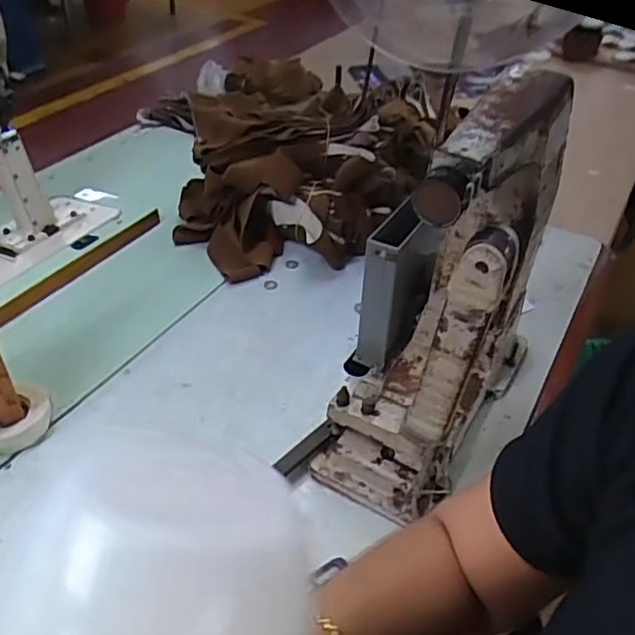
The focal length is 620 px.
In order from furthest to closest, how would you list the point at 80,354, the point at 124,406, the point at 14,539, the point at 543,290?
1. the point at 543,290
2. the point at 80,354
3. the point at 124,406
4. the point at 14,539

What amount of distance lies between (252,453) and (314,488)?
0.087 metres

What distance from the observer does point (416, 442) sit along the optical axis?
2.213 feet

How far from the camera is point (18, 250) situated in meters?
1.009

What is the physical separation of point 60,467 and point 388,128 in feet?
2.426

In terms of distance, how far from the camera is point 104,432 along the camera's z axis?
76.1 cm

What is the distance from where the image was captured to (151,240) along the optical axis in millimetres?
1057

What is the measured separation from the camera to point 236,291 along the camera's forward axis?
0.982m

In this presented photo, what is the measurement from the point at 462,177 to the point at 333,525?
402 mm

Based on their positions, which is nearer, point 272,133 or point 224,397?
point 224,397

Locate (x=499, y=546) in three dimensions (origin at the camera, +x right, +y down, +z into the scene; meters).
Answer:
(0.100, 0.126, 0.344)

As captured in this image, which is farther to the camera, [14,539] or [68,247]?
[68,247]

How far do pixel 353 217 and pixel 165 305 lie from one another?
33.1 cm

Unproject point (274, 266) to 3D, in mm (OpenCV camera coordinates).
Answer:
(-72, -84, 1035)

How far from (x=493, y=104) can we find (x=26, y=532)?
2.095 feet

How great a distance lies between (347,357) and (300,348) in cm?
6.9

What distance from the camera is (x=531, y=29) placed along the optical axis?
16.79 inches

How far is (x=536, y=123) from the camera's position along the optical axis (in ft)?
1.930

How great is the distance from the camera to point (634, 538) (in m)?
0.247

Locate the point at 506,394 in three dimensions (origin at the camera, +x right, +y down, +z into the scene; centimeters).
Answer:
(25.5, 10.5, 84.3)

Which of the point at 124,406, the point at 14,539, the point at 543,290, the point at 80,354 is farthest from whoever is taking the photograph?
the point at 543,290

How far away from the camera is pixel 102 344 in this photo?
0.948m

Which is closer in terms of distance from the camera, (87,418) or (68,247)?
(87,418)
